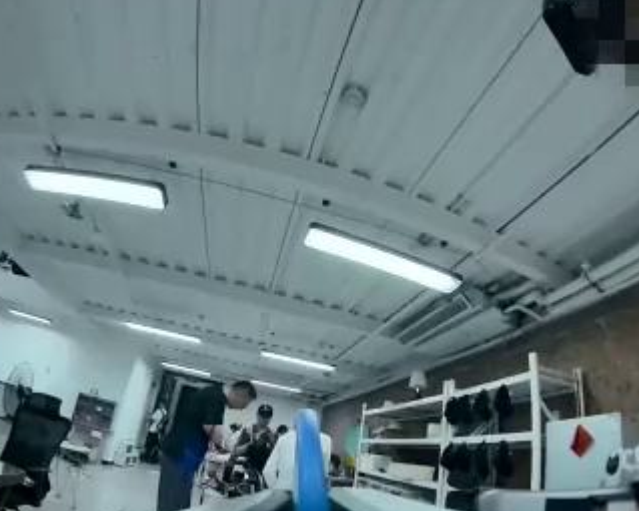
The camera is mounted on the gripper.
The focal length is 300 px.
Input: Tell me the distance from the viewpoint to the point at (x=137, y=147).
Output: About 68.0 in.
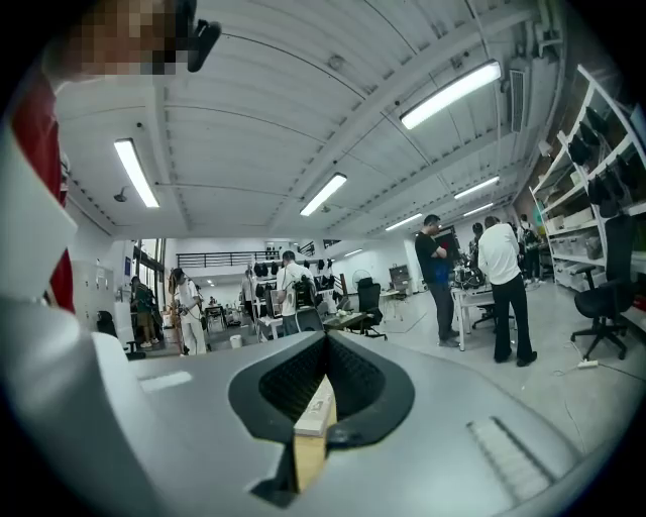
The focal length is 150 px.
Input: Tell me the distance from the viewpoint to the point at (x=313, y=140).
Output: About 63.3 in.
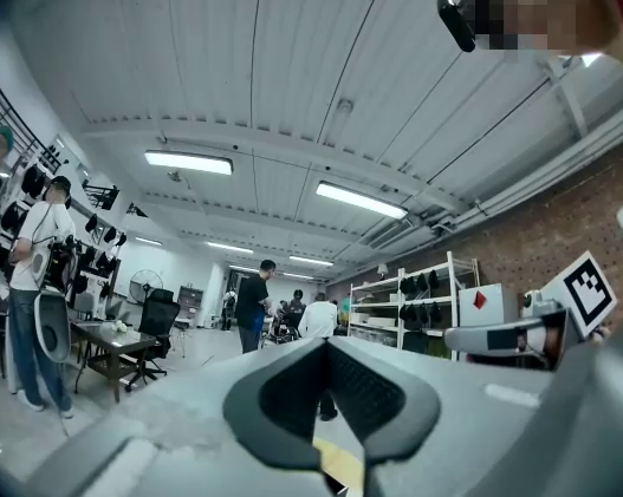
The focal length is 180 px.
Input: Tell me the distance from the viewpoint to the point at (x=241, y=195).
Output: About 110.0 in.
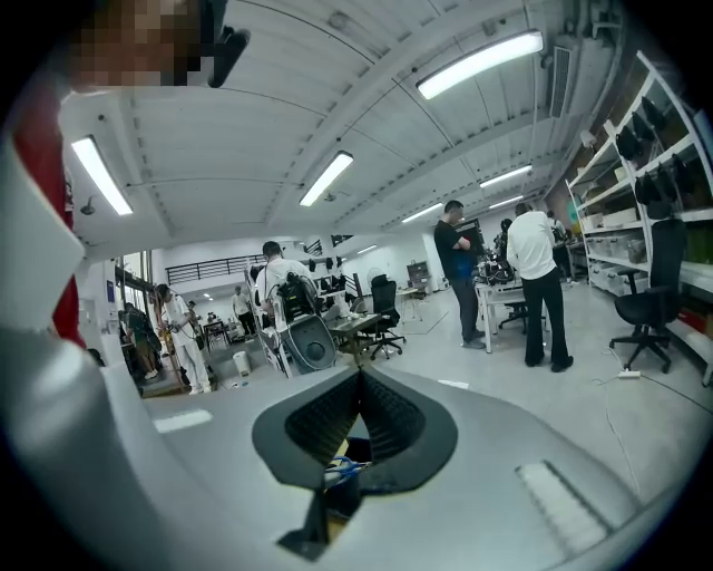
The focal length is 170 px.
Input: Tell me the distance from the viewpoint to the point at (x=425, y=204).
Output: About 165.5 in.
